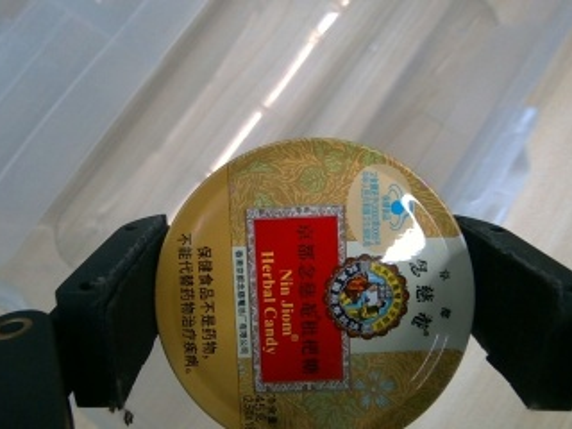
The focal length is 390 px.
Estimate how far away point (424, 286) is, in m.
0.08
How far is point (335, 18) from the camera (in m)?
0.26
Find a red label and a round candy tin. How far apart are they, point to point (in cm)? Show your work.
Red label: at (295, 240), depth ≈ 7.8 cm
Round candy tin: at (313, 299), depth ≈ 7.8 cm
Offset in the image plane ≈ 1.2 cm
Depth offset = 7.8 - 7.8 = 0.0 cm
Distance = √(offset in the image plane² + depth offset²) = √(1.2² + 0.0²) = 1.2 cm
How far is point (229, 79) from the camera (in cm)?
26.1
